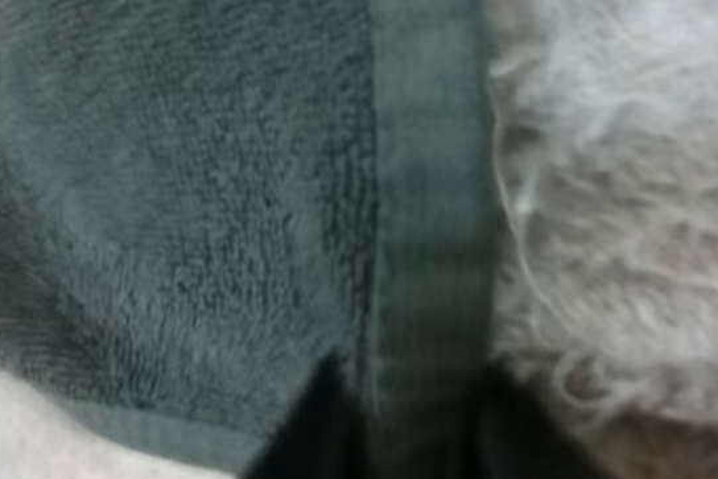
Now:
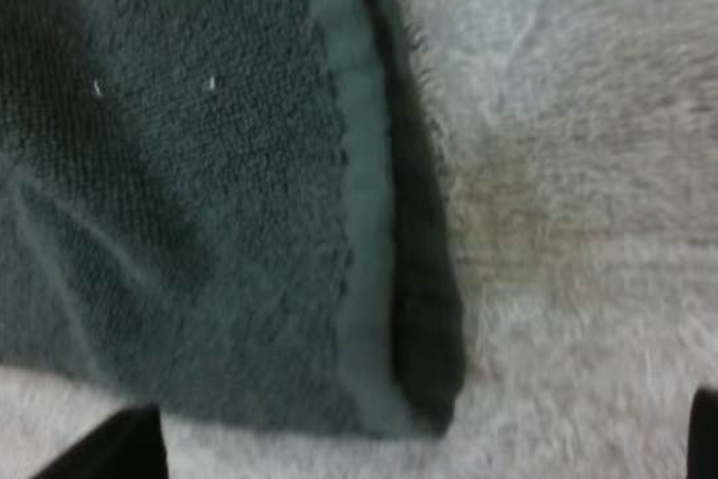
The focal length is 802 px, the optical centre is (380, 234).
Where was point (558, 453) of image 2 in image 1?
out of view
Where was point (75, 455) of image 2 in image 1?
on the gripper
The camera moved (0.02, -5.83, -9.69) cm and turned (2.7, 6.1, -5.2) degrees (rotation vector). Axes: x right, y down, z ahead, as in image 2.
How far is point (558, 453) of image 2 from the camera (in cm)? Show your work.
Same point in image 1: out of view, so can't triangulate
Estimated depth ≈ 17.2 cm
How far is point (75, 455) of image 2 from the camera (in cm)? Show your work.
Same point in image 1: it moves with the camera, so can't triangulate
Estimated depth ≈ 8.6 cm
